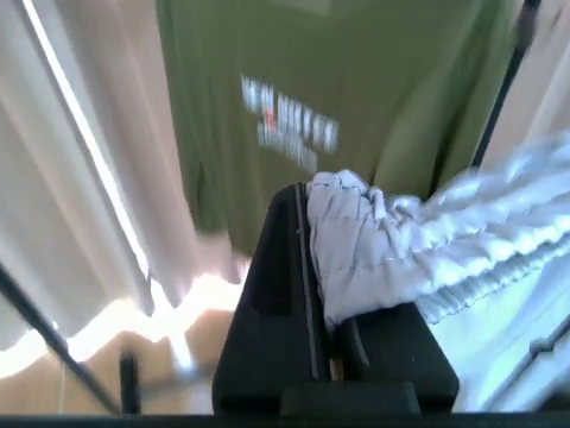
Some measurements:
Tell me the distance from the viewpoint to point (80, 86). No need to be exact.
~59 cm

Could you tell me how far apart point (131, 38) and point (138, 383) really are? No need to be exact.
~81 cm

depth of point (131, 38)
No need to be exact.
~57 cm

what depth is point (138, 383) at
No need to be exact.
~96 cm

